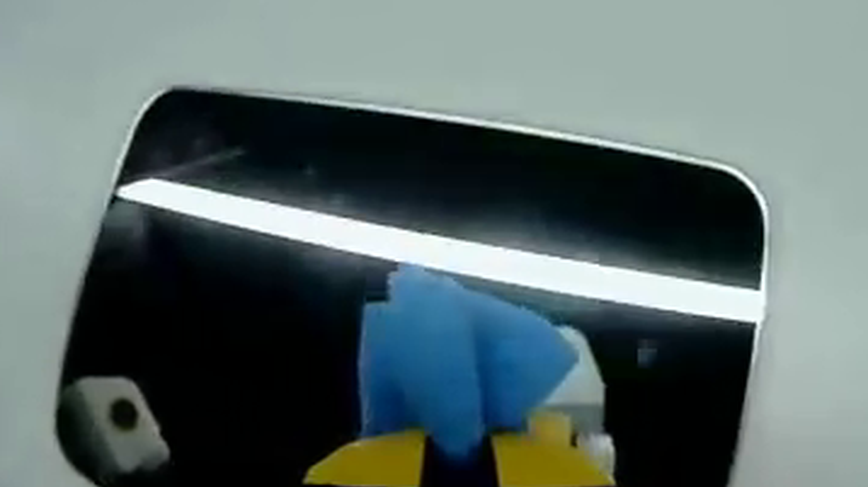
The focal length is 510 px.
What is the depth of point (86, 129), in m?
0.203
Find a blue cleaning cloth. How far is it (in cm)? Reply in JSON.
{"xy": [457, 362], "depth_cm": 10.8}
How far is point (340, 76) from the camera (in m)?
0.182
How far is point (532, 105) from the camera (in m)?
0.166
